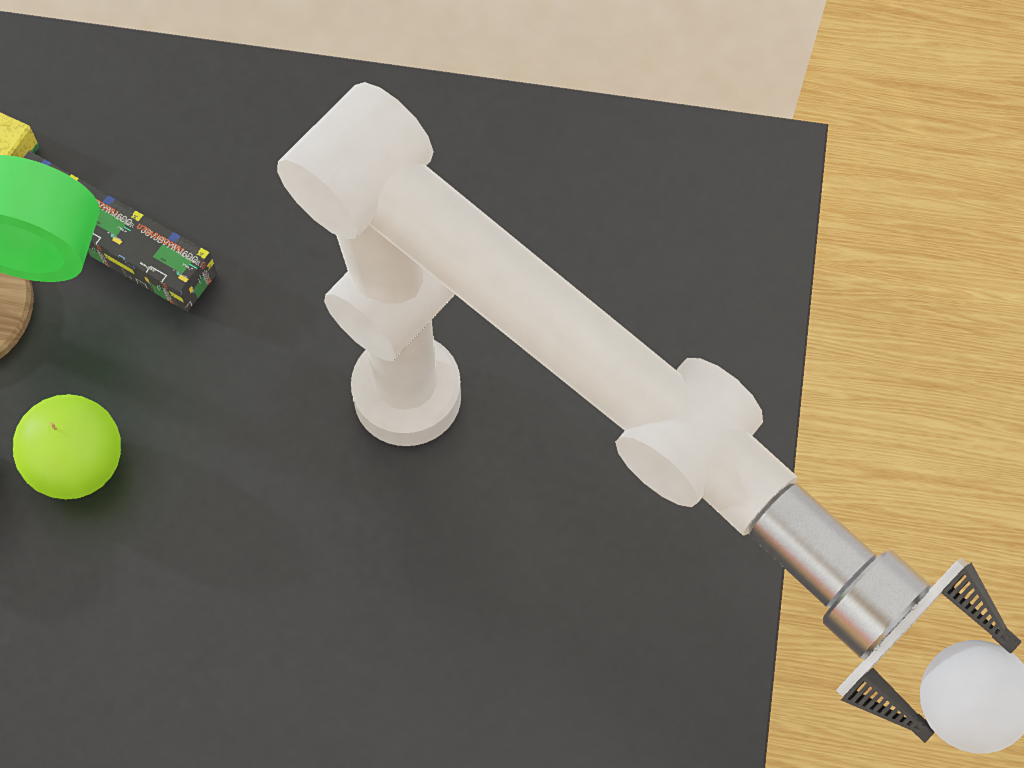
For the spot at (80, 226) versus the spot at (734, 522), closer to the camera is the spot at (734, 522).
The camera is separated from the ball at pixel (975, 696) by 95 cm.
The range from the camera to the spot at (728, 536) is 127 cm.
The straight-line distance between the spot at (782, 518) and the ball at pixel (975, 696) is 15 cm.
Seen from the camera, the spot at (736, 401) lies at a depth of 103 cm.
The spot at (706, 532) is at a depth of 127 cm.
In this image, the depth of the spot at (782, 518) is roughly 101 cm.
